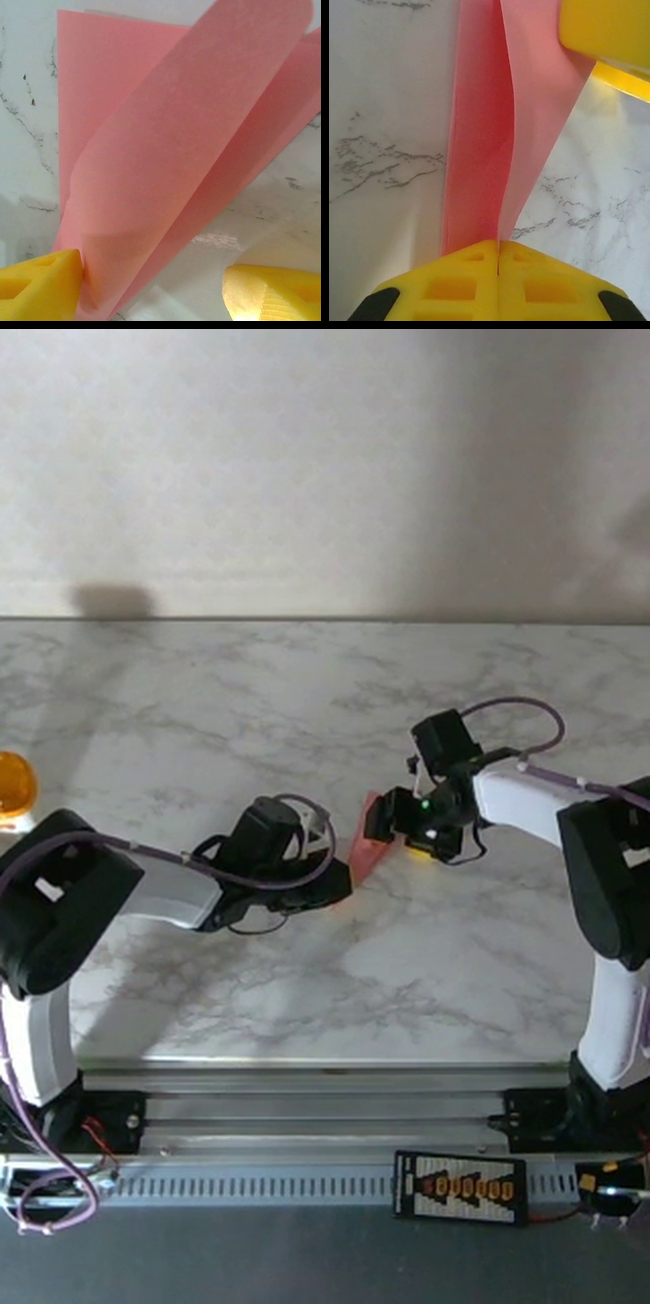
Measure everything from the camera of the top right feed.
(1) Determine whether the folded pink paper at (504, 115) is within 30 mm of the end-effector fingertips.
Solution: no
